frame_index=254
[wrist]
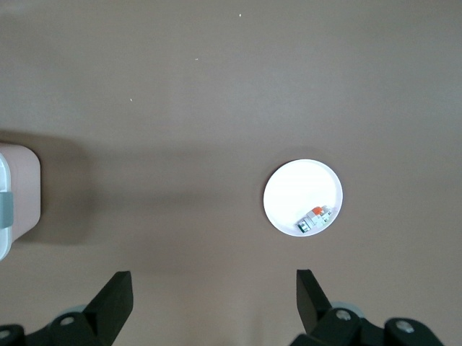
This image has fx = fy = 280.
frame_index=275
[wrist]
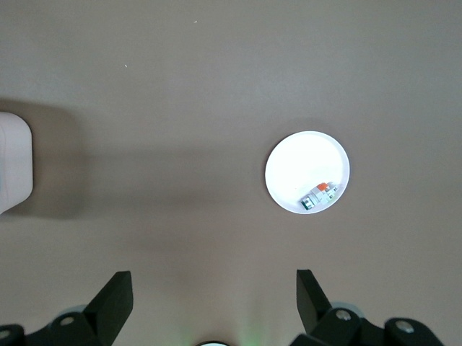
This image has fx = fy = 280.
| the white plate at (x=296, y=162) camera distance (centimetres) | 61.6 |
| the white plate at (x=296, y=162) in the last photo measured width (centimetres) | 18.7 |
